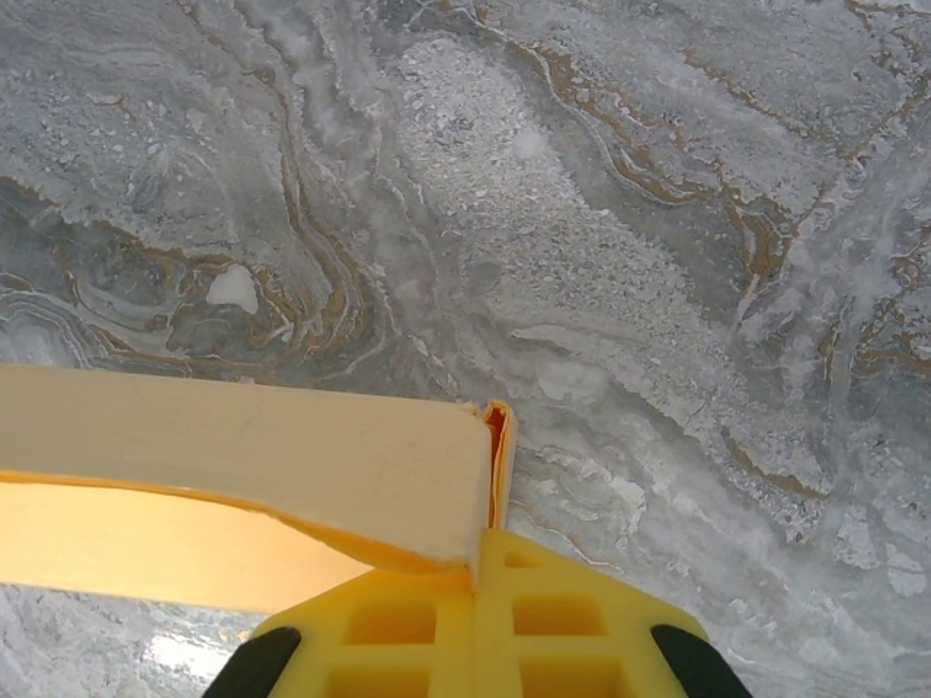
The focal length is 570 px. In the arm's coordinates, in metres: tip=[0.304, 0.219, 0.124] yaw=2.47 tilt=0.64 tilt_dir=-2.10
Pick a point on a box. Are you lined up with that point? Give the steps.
Box: pixel (249, 458)
Spot straight below the gripper: (504, 508)
Offset right in the image ≈ -0.033 m
Offset up in the image ≈ 0.017 m
Image right, in the arm's axes = (cos(yaw), sin(yaw)) = (cos(2.47), sin(2.47)) = (-0.783, 0.622)
Image up, in the arm's axes = (-sin(yaw), cos(yaw)) = (-0.622, -0.783)
Move = offset right × image right + offset up × image up = -0.033 × (-0.783, 0.622) + 0.017 × (-0.622, -0.783) = (0.015, -0.034) m
Target = tip + move = (0.304, 0.219) + (0.015, -0.034) = (0.319, 0.185) m
Distance to move = √(0.015² + (-0.034)²) = 0.037 m
Lined up (within 0.02 m)? 0.037 ≥ 0.02, so no
